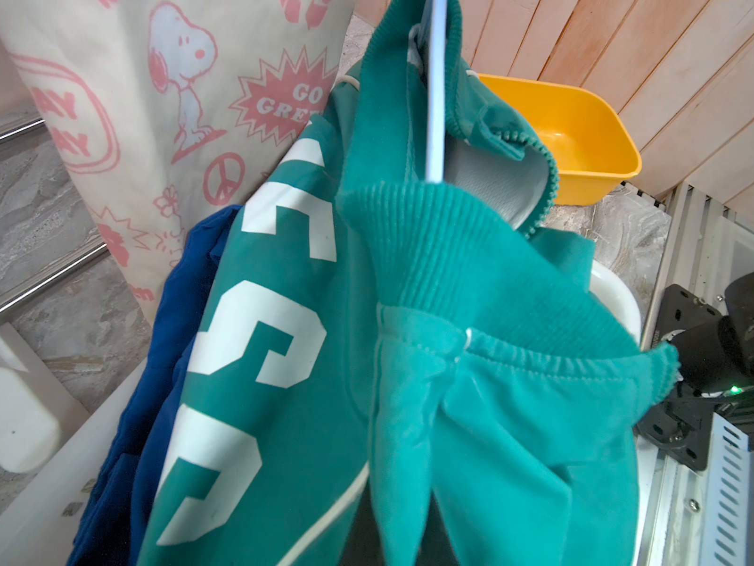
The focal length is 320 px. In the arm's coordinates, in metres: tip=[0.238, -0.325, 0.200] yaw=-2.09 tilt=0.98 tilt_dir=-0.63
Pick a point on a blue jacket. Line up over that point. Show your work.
Blue jacket: at (172, 353)
Spot straight below the gripper: (360, 474)
Error right in the picture ≈ -0.104 m
Error up in the picture ≈ 0.050 m
Picture right, in the arm's axes = (cos(yaw), sin(yaw)) = (cos(-2.09), sin(-2.09)) = (-0.496, -0.868)
Picture up, in the arm's axes = (-sin(yaw), cos(yaw)) = (0.868, -0.496)
Move = error right × picture right + error up × picture up = -0.104 × (-0.496, -0.868) + 0.050 × (0.868, -0.496) = (0.095, 0.065) m
New position = tip + move = (0.238, -0.325) + (0.095, 0.065) = (0.333, -0.260) m
Length of the move = √(0.095² + 0.065²) = 0.115 m
Lined up to begin with (within 0.02 m)? 0.115 ≥ 0.02, so no
